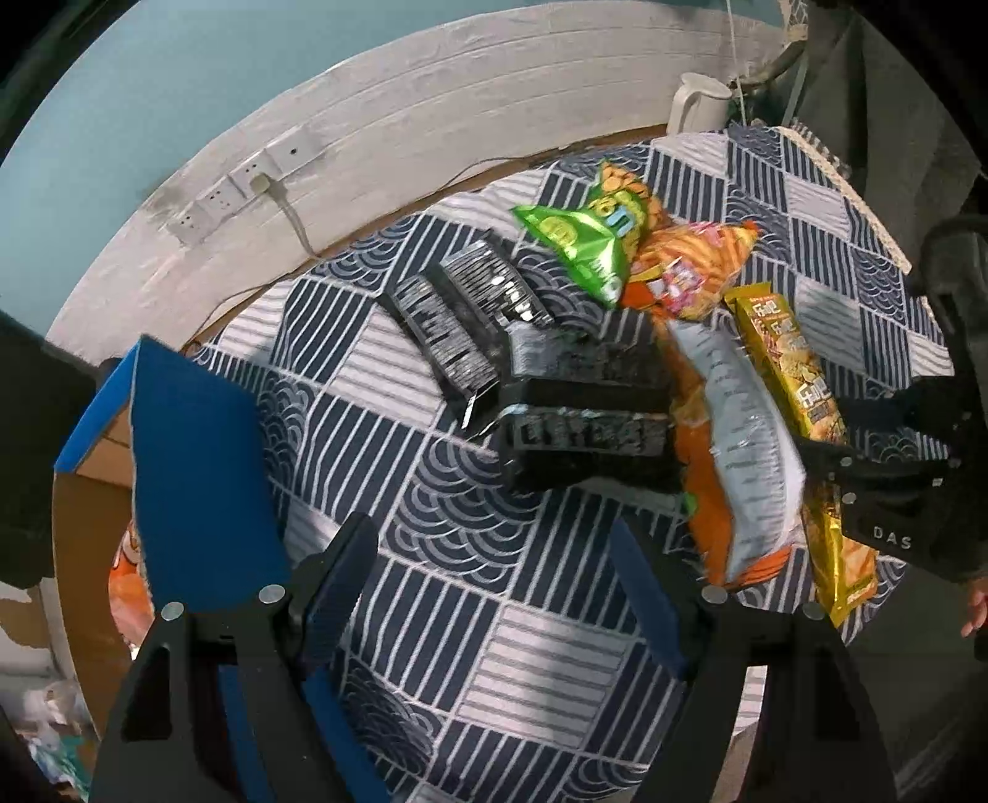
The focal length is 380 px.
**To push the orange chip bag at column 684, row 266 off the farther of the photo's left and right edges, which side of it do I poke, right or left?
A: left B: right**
B: right

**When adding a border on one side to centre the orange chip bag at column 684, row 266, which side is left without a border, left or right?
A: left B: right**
A: left

